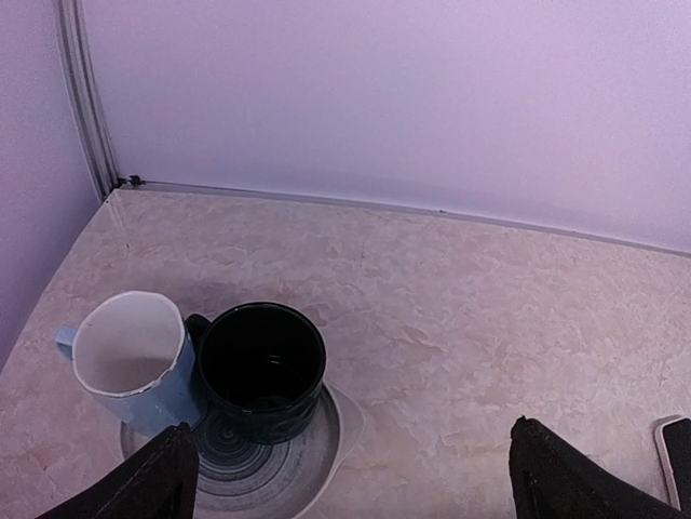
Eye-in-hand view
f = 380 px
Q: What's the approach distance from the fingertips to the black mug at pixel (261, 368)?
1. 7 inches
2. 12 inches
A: 1
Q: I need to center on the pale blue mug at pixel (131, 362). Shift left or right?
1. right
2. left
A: 2
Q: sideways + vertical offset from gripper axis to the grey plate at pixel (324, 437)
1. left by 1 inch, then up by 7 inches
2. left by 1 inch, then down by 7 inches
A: 2
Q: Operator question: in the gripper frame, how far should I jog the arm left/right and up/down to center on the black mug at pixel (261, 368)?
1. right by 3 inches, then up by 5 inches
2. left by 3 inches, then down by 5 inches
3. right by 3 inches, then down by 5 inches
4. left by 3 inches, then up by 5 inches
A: 2
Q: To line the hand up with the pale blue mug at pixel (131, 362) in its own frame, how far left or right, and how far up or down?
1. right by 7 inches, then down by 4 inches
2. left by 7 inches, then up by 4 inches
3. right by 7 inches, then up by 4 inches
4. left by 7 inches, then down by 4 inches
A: 4
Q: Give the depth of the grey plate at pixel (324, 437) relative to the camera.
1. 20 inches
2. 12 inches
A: 2
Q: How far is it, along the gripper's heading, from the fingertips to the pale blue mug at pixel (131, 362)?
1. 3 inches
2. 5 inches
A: 2
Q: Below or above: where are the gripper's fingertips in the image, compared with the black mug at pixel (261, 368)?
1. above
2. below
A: 2
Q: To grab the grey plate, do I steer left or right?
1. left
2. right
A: 1
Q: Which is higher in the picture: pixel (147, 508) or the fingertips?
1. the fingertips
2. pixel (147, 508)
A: 1
